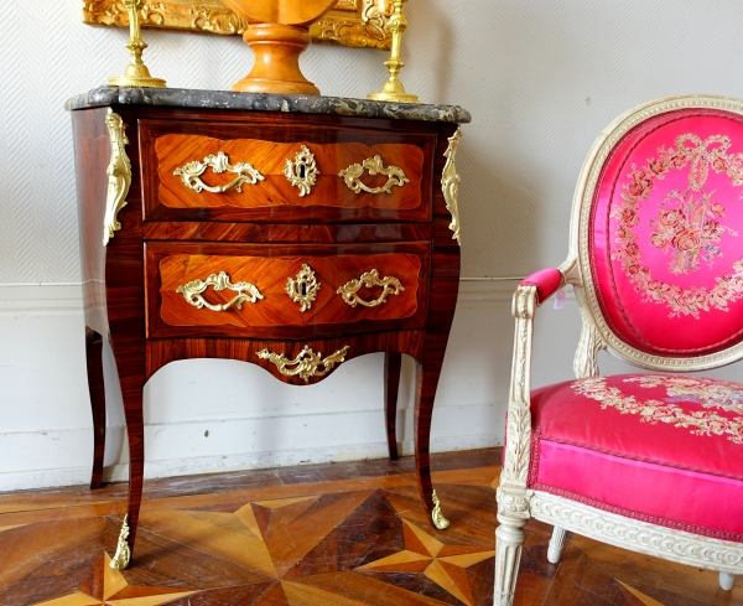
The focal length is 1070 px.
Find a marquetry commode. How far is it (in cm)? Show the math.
Position in the image: (264, 243)
Endpoints: (82, 243), (457, 247)
Size in the image = √((457 − 82)² + (247 − 243)²) = 375 px
Actual size ≈ 66.9 cm
Depth = focal length × actual size ÷ size in the image = 1070 × 66.9 ÷ 375 = 190.9 cm
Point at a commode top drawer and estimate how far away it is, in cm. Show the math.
Position in the image: (284, 172)
Endpoints: (147, 170), (430, 177)
Size in the image = √((430 − 147)² + (177 − 170)²) = 283 px
Actual size ≈ 49.6 cm
Depth = focal length × actual size ÷ size in the image = 1070 × 49.6 ÷ 283 = 187.5 cm
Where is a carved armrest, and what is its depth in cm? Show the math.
Position in the image: (520, 393)
Endpoints: (510, 517), (538, 272)
Size in the image = √((538 − 510)² + (517 − 272)²) = 247 px
Actual size ≈ 39.5 cm
Depth = focal length × actual size ÷ size in the image = 1070 × 39.5 ÷ 247 = 171.1 cm
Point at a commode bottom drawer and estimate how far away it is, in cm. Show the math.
Position in the image: (284, 289)
Endpoints: (147, 291), (425, 286)
Size in the image = √((425 − 147)² + (291 − 286)²) = 278 px
Actual size ≈ 49.7 cm
Depth = focal length × actual size ÷ size in the image = 1070 × 49.7 ÷ 278 = 191.3 cm
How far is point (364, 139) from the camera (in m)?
1.922
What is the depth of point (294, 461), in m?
2.507
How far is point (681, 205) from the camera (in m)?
1.970
